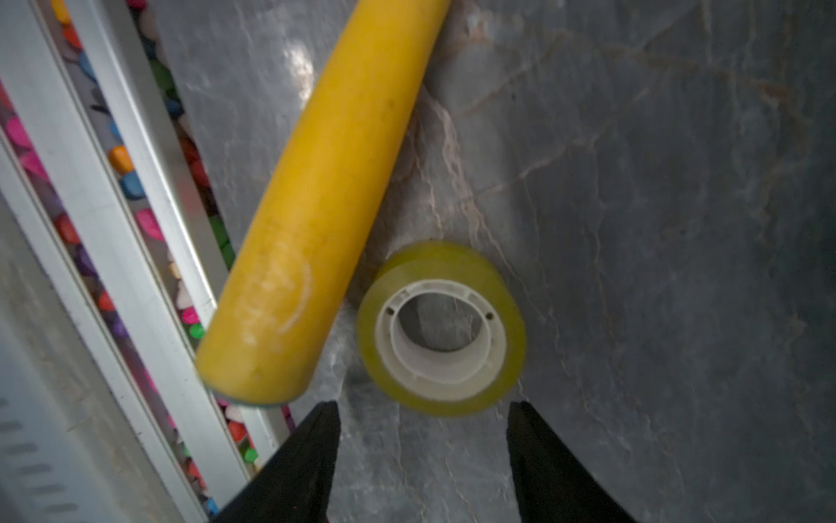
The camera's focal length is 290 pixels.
> From fingertips to the roll at pixel [442, 384], what's the distance? [inches]
~0.7 in
